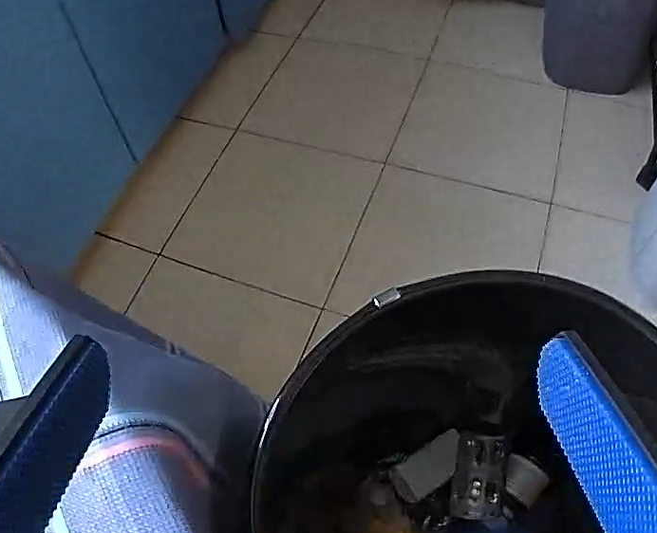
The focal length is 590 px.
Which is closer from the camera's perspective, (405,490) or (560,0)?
(405,490)

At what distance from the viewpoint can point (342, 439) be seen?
1.298 ft

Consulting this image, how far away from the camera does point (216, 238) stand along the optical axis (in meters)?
0.969

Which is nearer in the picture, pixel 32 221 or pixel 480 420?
pixel 480 420

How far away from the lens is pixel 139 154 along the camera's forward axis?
3.302 ft

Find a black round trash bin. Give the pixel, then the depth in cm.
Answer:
(297, 409), 27.4 cm

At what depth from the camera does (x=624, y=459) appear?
78 millimetres

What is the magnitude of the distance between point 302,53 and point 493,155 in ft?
1.565

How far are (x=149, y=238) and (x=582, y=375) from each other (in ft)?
3.130

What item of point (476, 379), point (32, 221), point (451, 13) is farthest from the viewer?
point (451, 13)

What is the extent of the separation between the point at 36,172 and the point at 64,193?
79 millimetres

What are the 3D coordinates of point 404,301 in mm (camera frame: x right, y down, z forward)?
(36, 17, 278)

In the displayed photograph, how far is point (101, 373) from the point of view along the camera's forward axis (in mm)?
111

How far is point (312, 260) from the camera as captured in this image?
3.064 ft

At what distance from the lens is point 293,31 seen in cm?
124.0

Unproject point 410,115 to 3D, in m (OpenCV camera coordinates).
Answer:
(0.156, -0.284, 1.077)

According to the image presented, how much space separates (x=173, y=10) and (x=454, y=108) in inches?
22.01

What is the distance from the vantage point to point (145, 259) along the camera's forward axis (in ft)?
3.145
